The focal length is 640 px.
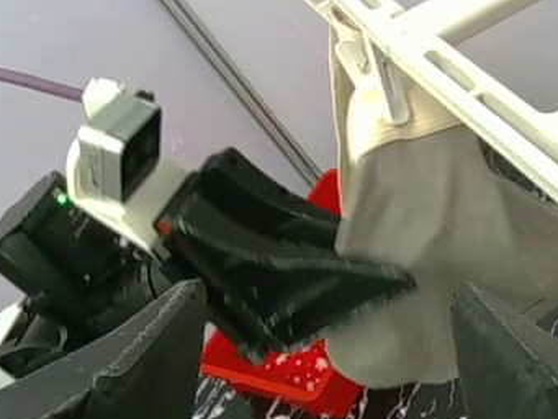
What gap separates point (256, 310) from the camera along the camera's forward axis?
0.330m

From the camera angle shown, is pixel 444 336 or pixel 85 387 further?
pixel 444 336

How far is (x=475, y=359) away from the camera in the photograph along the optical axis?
0.395 ft

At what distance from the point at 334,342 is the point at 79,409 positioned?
27.2 centimetres

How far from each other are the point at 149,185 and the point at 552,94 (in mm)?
776

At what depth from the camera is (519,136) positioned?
212mm

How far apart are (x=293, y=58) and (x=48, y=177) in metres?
0.826

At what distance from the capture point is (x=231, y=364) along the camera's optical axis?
1.017 meters

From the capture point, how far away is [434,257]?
30.9 centimetres

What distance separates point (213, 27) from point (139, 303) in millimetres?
896

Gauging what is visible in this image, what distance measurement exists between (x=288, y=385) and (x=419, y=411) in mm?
210

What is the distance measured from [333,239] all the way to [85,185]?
0.421ft

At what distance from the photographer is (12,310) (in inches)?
18.63

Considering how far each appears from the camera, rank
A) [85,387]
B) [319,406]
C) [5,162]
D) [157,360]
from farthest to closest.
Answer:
[5,162]
[319,406]
[157,360]
[85,387]

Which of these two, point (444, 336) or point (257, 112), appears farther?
point (257, 112)

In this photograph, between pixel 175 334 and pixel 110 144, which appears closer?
pixel 175 334

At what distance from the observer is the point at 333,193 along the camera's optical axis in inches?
45.95

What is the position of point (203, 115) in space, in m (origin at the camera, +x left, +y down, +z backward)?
(0.139, -0.176, -1.217)

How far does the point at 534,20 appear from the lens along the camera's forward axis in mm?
850

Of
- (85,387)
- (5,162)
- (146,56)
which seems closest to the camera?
(85,387)

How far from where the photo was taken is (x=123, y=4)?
3.699 feet

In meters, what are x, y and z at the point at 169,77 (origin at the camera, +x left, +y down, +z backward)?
(0.195, -0.237, -1.176)

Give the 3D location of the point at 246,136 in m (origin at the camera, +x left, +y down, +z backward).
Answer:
(0.062, -0.143, -1.276)
